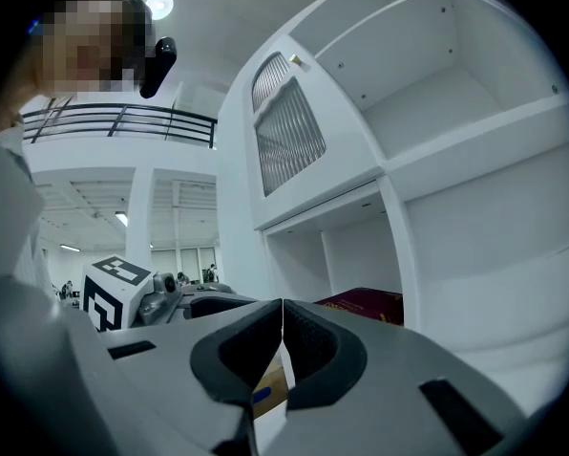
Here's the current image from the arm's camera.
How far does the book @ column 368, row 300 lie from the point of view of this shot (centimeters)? roughly 26.0 centimeters
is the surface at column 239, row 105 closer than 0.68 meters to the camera no
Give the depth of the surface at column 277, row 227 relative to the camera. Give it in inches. roughly 12.4 inches
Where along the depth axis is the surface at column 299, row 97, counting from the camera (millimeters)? roughly 237 millimeters
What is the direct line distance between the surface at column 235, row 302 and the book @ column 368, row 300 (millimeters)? roughly 265 millimeters
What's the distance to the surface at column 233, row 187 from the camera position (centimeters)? roughly 124.8 centimeters
